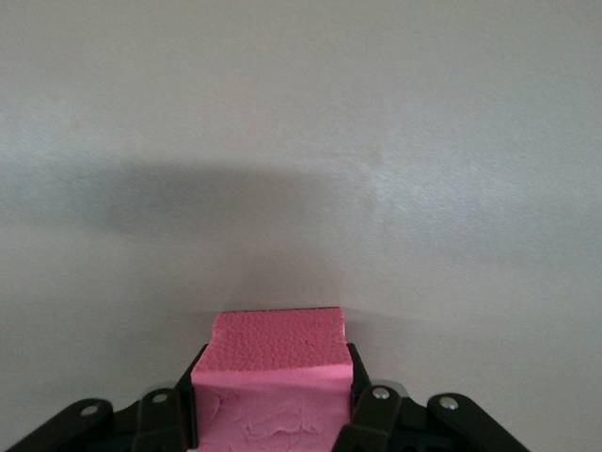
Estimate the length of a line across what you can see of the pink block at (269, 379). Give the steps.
Actual size: about 5.5 cm
Endpoints: (192, 379), (352, 379)
Size in the image = 352 - 192 = 160 px
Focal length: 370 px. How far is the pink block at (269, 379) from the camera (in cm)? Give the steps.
Depth = focal length * actual size / size in the image = 370 * 5.5 / 160 = 12.7 cm
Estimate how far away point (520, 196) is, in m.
0.175
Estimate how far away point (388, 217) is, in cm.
17.4
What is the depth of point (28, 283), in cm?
17.4
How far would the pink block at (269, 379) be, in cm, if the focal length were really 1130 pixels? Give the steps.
Depth = focal length * actual size / size in the image = 1130 * 5.5 / 160 = 38.8 cm
